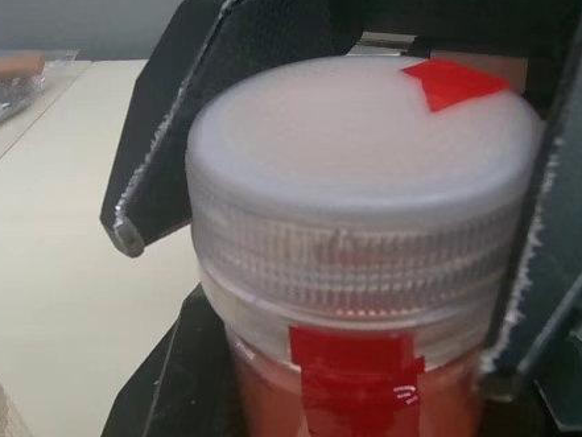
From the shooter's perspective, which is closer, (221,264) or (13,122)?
(221,264)

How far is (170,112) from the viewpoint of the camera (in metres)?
0.06

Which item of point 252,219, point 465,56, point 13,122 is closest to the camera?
point 252,219

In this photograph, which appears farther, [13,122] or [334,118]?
[13,122]

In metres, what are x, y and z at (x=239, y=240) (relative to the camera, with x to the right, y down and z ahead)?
(-0.005, 0.002, 0.052)

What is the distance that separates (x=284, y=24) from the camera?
2.99 inches

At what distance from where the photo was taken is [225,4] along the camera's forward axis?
66 millimetres

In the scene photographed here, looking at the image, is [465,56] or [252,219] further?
[465,56]

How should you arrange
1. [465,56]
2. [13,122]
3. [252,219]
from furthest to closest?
[13,122]
[465,56]
[252,219]

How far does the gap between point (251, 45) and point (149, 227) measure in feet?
0.09

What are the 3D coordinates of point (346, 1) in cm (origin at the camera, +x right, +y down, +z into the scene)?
(1.0, -3.9, 9.4)

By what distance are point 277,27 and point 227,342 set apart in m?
0.04

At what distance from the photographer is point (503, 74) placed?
0.10 m

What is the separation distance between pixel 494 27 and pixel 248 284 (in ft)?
0.23

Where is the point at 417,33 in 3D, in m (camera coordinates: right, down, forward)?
(0.024, -0.036, 0.100)

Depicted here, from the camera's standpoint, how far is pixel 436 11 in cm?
9.5

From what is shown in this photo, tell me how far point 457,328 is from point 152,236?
3.7 centimetres

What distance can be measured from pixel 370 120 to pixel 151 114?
0.085 ft

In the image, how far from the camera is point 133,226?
6.2cm

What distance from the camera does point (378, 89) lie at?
0.06 m

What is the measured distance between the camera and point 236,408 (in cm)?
6.2

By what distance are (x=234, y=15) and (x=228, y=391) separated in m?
0.05

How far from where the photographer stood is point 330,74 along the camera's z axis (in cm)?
6.1
